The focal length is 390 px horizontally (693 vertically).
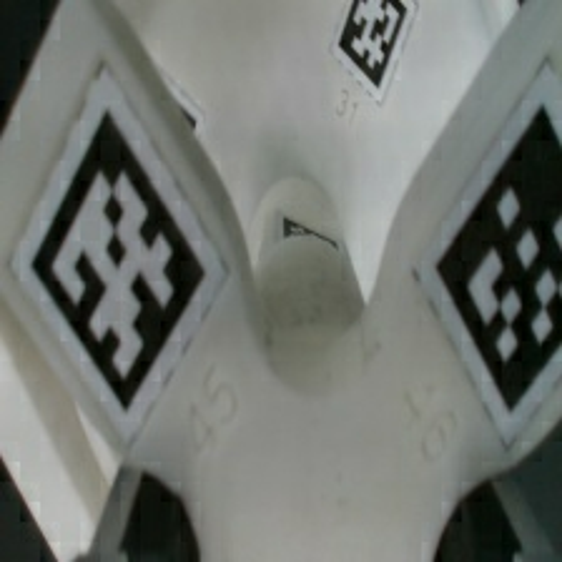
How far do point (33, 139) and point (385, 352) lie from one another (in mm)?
56

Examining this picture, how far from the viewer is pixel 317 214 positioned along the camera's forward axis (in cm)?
15.3

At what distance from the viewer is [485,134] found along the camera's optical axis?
5.7 centimetres

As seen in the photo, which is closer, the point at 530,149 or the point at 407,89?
the point at 530,149

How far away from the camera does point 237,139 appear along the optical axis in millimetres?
167

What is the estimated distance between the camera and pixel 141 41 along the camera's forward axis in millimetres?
159

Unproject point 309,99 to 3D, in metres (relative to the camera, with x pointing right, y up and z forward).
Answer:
(0.010, 0.042, 0.165)

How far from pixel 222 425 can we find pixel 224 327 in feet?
0.033

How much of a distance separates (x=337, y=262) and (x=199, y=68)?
0.083m

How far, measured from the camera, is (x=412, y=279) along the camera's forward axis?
0.062 metres

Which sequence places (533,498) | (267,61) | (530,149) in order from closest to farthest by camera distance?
(530,149)
(267,61)
(533,498)

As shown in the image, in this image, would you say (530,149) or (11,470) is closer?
(530,149)

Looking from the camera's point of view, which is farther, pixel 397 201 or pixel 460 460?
pixel 397 201

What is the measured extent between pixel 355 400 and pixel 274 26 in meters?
0.116

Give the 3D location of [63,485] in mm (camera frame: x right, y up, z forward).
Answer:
(-94, -50, 169)

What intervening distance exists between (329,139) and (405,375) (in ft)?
0.365

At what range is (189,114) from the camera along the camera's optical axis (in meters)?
0.165

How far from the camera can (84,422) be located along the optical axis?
178 millimetres

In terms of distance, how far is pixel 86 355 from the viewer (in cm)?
6.4

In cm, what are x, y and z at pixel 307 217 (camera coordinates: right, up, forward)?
(0.8, 1.2, 14.7)

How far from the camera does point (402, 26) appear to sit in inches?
6.29

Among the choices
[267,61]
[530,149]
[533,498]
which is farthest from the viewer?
[533,498]

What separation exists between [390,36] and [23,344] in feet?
0.544
